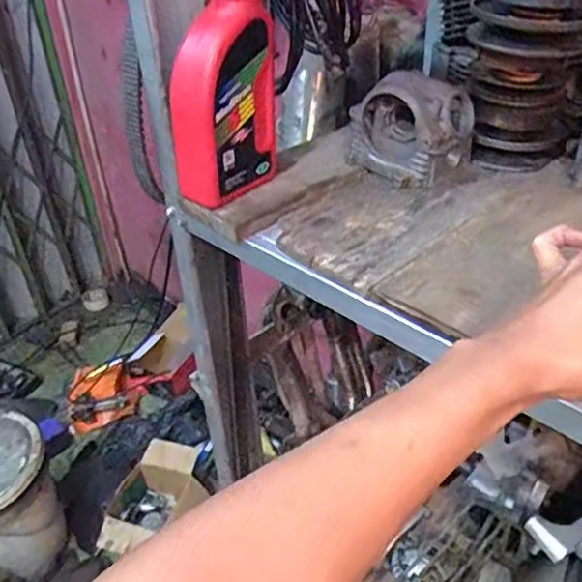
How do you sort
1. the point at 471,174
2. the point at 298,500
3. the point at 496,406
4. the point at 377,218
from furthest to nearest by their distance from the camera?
the point at 471,174
the point at 377,218
the point at 496,406
the point at 298,500

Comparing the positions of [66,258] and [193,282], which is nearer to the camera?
[193,282]

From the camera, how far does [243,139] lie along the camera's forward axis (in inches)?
25.45

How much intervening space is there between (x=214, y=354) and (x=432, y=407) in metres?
0.554

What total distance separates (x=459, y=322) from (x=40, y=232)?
1.797 metres

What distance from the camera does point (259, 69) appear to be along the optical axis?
621mm

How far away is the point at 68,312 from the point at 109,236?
13.32 inches

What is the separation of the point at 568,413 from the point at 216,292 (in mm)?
468

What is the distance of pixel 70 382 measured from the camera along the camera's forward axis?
75.72 inches

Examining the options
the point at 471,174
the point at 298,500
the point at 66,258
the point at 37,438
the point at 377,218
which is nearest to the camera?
the point at 298,500

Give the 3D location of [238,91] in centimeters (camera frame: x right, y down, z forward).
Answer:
(-5.2, -19.6, 61.2)

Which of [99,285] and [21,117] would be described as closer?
[21,117]

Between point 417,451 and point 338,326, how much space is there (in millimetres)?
856

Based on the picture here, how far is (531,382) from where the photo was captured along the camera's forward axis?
0.345m

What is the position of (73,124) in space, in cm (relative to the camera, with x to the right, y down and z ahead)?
(-66.0, -50.8, 190.3)

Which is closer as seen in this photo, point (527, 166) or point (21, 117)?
point (527, 166)

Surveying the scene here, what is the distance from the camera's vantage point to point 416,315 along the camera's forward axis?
541mm

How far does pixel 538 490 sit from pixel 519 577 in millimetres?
198

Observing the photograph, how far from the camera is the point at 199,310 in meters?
0.819

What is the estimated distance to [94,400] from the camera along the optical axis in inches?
72.37

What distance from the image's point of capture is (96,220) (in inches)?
83.79

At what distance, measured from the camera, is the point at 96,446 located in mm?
1748

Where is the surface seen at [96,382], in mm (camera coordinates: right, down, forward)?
(-580, 271, 1879)
